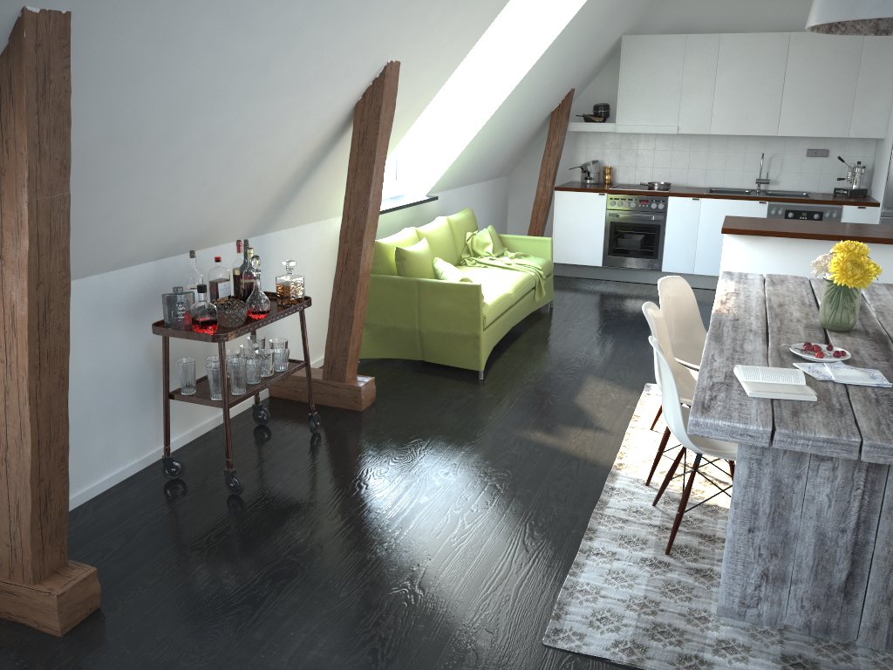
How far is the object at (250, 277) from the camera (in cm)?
359.2
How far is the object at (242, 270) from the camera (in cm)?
366.5
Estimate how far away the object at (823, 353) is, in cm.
283.1
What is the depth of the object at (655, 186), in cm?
781.8
